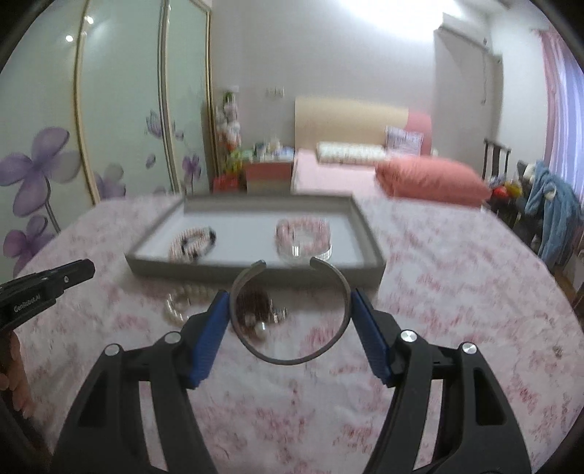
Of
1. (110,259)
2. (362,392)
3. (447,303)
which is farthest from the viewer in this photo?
(110,259)

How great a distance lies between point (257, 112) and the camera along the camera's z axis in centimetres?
199.3

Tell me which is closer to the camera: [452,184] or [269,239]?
[269,239]

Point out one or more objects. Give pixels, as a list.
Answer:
- open metal bangle (292, 360)

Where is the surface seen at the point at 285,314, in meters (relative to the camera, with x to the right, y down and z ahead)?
(-0.006, 0.076, 0.214)

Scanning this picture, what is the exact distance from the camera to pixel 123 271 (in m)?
0.26

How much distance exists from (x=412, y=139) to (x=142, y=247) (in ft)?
7.80

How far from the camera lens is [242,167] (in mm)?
2082

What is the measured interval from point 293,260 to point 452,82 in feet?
9.40

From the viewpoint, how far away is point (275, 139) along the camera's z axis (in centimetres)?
212.3

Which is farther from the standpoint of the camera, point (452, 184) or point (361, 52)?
point (361, 52)

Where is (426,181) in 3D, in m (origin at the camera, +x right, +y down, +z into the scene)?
(0.736, -0.307, 1.035)

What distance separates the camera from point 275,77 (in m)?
1.80

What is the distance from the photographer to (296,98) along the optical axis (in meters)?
1.91

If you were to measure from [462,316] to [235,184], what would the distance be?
2.07 meters

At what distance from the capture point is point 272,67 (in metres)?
1.74

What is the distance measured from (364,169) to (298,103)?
942mm

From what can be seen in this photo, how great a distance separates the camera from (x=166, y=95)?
1.17 meters
